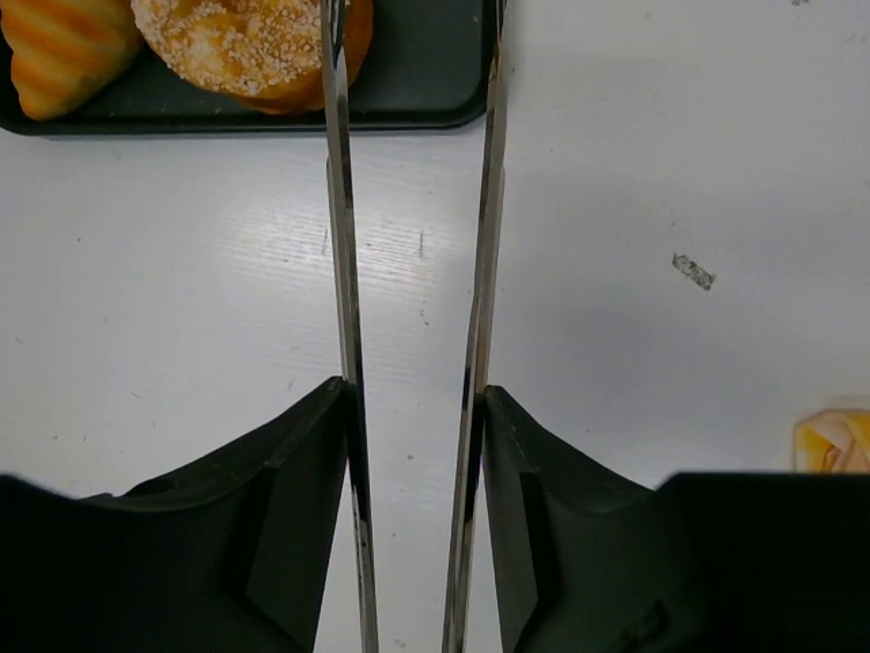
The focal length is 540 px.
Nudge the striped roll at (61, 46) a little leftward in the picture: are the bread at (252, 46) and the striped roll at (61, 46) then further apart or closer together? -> further apart
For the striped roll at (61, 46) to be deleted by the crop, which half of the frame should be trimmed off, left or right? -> left
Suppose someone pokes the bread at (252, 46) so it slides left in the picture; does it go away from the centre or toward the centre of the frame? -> away from the centre
